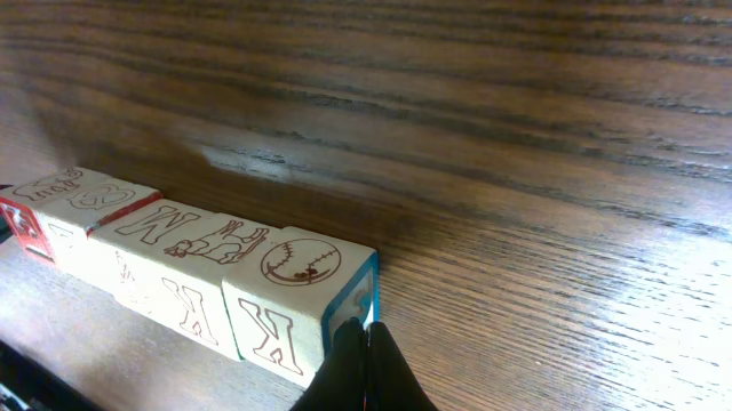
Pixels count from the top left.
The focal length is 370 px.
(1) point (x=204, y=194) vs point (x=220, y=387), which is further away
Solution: Point (x=220, y=387).
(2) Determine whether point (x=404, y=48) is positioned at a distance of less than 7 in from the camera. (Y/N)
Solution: Y.
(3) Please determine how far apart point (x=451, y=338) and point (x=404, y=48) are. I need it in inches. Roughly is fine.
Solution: 3 in.
